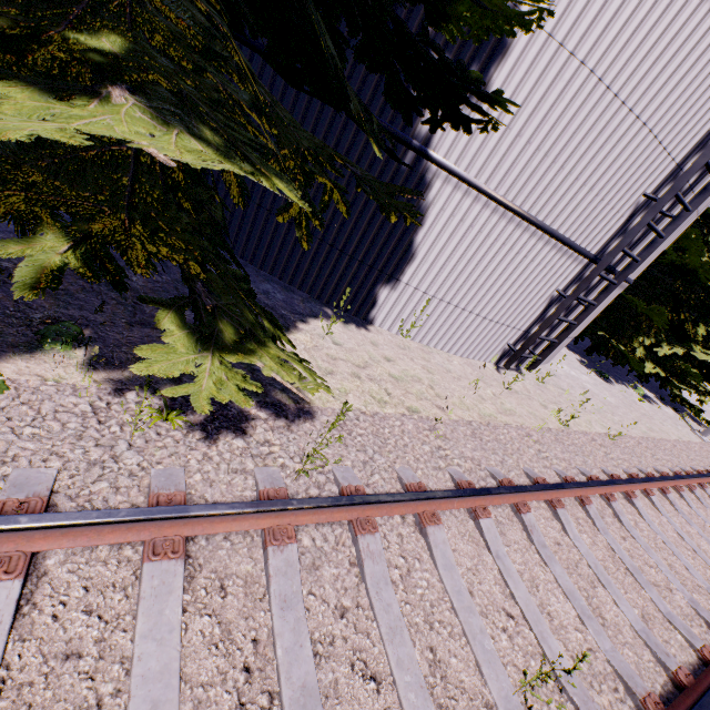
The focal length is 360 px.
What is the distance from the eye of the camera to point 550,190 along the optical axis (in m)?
5.48

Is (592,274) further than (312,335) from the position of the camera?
Yes

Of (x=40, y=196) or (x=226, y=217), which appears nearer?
(x=40, y=196)

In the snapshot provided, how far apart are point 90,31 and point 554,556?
19.9ft

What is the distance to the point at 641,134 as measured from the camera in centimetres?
518

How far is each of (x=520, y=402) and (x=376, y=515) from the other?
16.9ft

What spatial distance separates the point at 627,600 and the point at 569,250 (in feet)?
17.2

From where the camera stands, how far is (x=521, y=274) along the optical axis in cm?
640

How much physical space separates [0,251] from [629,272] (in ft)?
28.9

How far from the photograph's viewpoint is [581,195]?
563 centimetres

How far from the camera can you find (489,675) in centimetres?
266

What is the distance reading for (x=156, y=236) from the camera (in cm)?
310

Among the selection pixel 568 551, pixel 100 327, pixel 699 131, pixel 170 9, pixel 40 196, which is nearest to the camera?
pixel 40 196

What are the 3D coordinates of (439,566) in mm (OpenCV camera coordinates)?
(755, 1881, 3160)

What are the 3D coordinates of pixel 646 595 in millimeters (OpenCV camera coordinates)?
(3499, 2886, 4266)

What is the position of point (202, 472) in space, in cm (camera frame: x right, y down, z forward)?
(-121, 92, 280)

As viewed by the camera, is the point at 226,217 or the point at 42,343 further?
the point at 226,217

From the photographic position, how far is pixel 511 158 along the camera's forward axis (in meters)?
5.09

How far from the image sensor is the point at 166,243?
3143mm

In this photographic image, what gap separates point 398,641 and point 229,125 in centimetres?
391

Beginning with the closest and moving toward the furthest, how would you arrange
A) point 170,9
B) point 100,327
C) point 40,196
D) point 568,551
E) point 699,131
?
point 40,196 < point 170,9 < point 100,327 < point 568,551 < point 699,131

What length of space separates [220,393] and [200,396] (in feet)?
0.48

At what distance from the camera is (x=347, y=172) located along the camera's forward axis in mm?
5219
